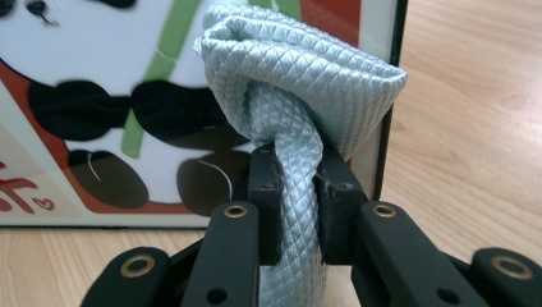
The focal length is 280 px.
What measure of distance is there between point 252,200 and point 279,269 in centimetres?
2.4

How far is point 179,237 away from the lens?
0.535 feet

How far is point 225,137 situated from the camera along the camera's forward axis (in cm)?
11.4

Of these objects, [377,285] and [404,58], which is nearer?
[377,285]

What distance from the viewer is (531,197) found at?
14.0cm

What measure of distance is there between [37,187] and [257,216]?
144 mm

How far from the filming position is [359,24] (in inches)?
3.17

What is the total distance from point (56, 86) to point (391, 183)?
166 mm

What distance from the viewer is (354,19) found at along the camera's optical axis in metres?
0.08

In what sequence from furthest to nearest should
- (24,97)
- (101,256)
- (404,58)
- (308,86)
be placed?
(404,58), (101,256), (24,97), (308,86)

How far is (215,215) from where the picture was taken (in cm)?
7.0

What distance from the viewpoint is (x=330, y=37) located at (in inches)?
3.11

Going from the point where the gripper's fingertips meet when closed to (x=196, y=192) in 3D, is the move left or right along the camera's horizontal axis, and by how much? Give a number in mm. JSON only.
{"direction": "left", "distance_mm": 47}

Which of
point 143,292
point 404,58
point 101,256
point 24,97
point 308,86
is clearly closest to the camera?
point 143,292

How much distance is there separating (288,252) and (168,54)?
7.9cm

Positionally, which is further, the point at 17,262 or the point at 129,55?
the point at 17,262

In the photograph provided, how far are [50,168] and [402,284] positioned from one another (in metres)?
0.16

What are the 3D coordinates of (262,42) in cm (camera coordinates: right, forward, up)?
(-0.2, 7.7, 3.1)

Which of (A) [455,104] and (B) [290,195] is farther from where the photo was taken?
(A) [455,104]

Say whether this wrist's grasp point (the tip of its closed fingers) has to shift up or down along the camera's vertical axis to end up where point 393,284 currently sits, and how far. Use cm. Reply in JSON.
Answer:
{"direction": "down", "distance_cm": 1.7}

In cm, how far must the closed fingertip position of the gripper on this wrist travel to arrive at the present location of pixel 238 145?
2.5

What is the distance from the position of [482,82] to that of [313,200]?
0.17m

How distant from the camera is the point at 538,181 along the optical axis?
14.3 cm

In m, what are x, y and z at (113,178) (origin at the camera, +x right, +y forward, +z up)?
(-0.079, 0.140, -0.012)

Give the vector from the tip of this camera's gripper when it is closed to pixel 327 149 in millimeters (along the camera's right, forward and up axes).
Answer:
(12, -14, 10)

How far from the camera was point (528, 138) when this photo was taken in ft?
0.51

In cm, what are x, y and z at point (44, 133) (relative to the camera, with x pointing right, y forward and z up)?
(-10.0, 12.3, 0.9)
